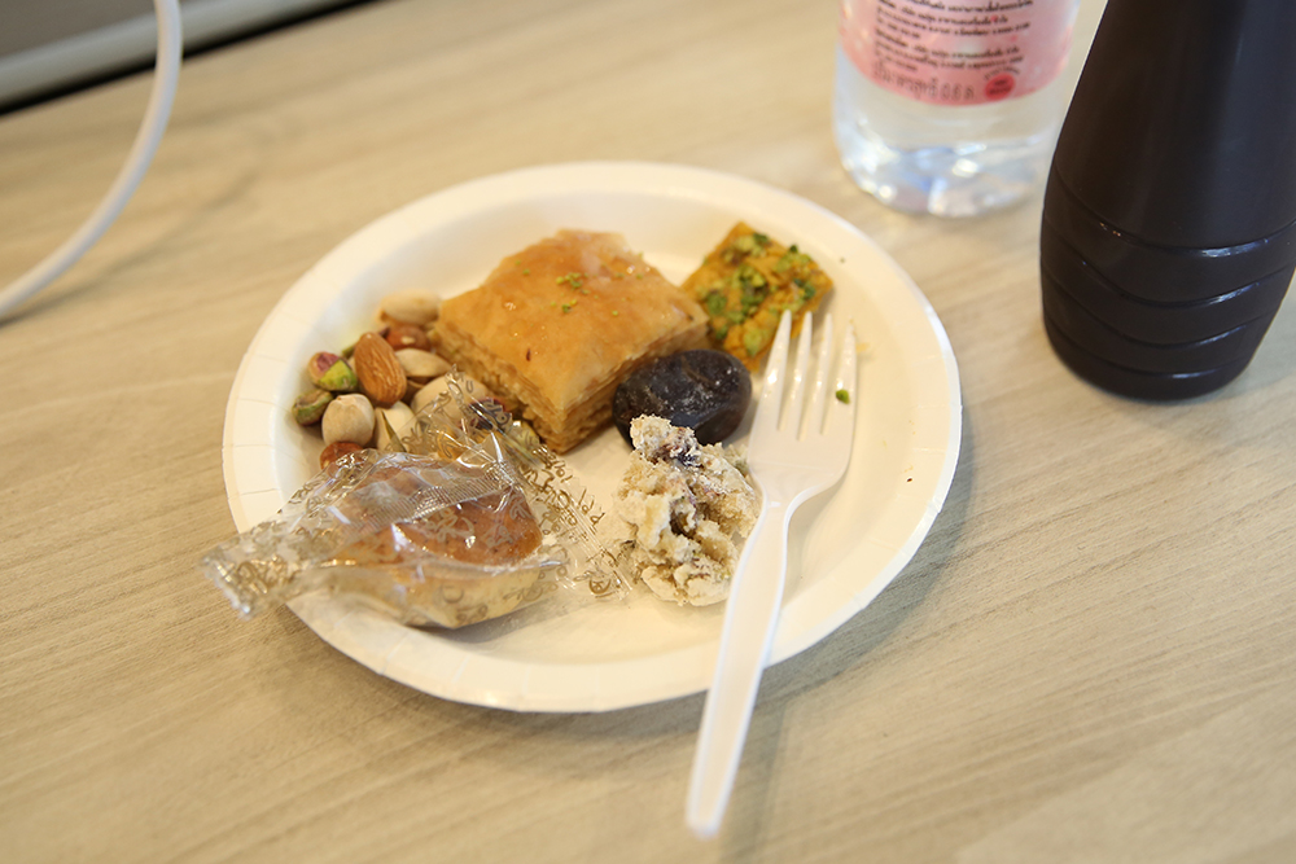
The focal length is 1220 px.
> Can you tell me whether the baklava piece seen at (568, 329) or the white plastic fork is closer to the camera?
white plastic fork
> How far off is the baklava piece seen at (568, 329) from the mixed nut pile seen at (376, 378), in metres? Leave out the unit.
0.053
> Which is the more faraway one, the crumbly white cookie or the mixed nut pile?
mixed nut pile
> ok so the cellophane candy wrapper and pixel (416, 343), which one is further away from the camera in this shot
pixel (416, 343)
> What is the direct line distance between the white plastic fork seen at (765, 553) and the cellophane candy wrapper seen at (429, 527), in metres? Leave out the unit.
0.074
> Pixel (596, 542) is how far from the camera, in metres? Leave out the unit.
0.287
